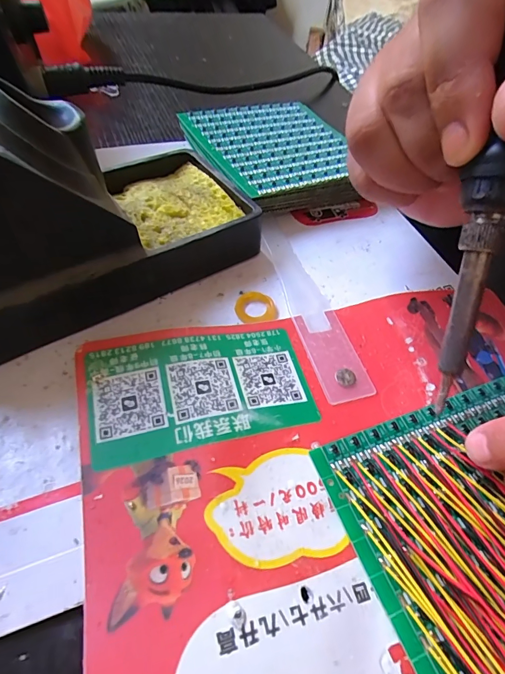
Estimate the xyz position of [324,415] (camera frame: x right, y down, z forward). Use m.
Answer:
(0.028, 0.030, 0.147)

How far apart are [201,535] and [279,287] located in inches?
4.50

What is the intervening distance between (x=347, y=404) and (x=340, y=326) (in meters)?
0.04

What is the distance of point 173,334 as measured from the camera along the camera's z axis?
0.15 metres

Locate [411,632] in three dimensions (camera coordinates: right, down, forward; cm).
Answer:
(4.3, 8.1, 10.6)

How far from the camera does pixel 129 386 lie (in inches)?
5.53

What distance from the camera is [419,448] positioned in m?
0.14

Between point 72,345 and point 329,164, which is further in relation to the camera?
point 329,164

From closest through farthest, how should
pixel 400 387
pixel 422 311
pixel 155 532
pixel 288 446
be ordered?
pixel 155 532 < pixel 288 446 < pixel 400 387 < pixel 422 311

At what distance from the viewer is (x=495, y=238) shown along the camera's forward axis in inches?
4.76

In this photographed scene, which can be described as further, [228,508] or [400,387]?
[400,387]

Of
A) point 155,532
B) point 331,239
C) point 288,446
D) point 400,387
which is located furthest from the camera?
point 331,239

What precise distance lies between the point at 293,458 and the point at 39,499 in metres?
0.08

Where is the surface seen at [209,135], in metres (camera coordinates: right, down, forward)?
(-0.026, -0.122, 0.236)

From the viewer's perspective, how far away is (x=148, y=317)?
0.17m

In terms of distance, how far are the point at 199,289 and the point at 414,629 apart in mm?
147

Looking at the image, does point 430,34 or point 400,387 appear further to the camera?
point 400,387

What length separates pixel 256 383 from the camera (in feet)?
0.49

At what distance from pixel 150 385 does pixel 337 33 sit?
1.26 m

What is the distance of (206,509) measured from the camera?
0.12 meters

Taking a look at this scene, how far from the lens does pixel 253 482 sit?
12.7 centimetres

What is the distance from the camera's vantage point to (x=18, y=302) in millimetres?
137

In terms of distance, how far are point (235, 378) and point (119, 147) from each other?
193mm
